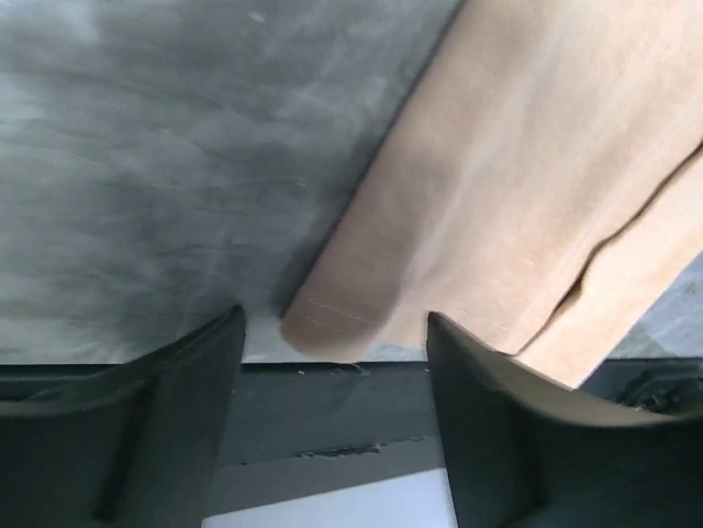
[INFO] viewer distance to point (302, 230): 0.136m
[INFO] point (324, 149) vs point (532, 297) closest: point (324, 149)
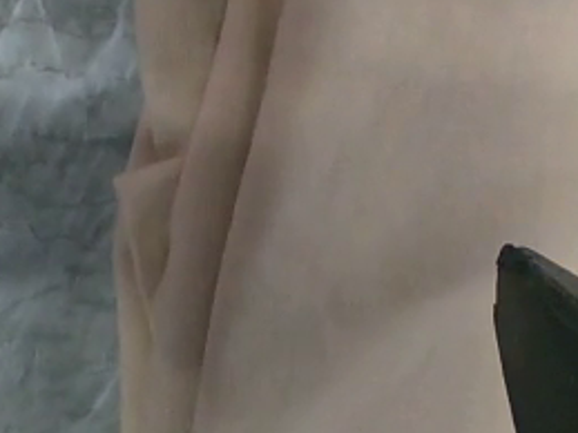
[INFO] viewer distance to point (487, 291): 0.194m
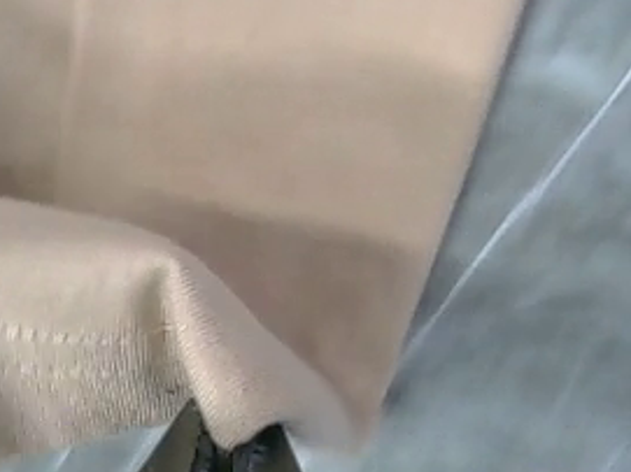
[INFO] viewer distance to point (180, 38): 0.216m
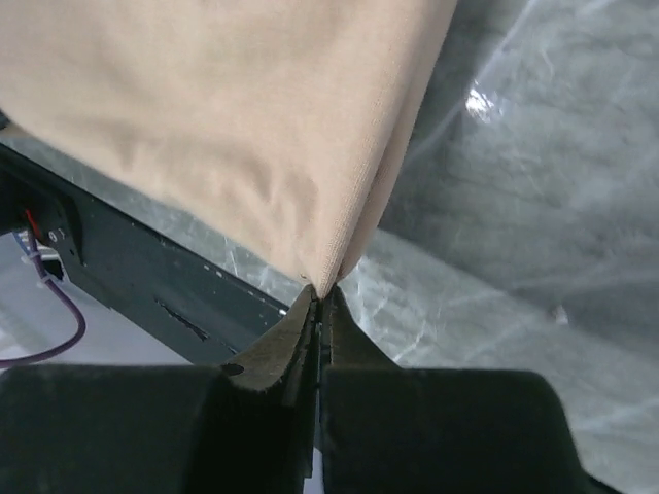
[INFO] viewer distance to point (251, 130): 0.164m
